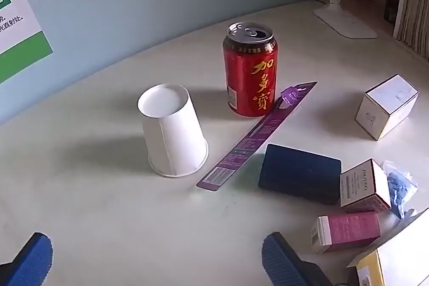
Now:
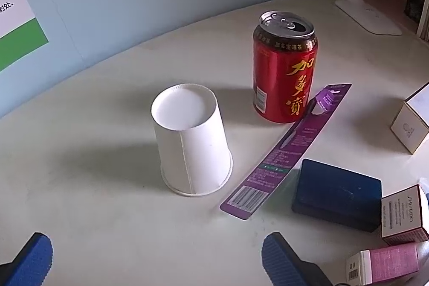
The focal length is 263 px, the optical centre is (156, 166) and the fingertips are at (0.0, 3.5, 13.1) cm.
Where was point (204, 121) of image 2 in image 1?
[178, 109]
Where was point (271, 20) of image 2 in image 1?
[237, 30]
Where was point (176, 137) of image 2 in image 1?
[157, 125]
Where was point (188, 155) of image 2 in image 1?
[167, 140]
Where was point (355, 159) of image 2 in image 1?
[320, 145]
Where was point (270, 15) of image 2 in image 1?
[236, 25]
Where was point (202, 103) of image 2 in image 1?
[178, 96]
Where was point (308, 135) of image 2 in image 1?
[274, 125]
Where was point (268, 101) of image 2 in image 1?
[238, 98]
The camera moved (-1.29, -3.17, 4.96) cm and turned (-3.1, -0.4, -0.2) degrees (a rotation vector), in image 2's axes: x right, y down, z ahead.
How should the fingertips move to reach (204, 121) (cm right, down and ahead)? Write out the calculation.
Match in image 1: (178, 109)
Lens distortion: small
Without the rotation = (178, 109) rotated by (3.1, 0.4, 0.2) degrees = (180, 94)
Parallax in y = 94 − 121 = -27 px
Pixels from centre = 94 − 166 = -72 px
Depth = (focal length × move down − pixels from centre × move ahead) / parallax = (263 × (-3.17) − (-72) × 4.96) / (-27) = (-833.71 − (-357.12)) / (-27) = -476.59 / (-27) = 17.7 cm
Right of the camera ≈ 3.3 cm
Down from the camera ≈ -3.2 cm
Offset = (right, down, depth) − fingertips = (3.3, -3.2, 17.7) − (0.0, 3.5, 13.1) = (3.3, -6.7, 4.6) cm
Is that point where the fingertips would close? no
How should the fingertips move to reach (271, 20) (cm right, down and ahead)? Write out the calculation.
Match in image 1: (237, 30)
Lens distortion: too large to triangulate
Depth ≈ 19.7 cm
Right of the camera ≈ 10.6 cm
Down from the camera ≈ -13.4 cm
Offset = (right, down, depth) − fingertips = (10.6, -13.4, 19.7) − (0.0, 3.5, 13.1) = (10.6, -16.9, 6.6) cm
Is that point where the fingertips would close? no
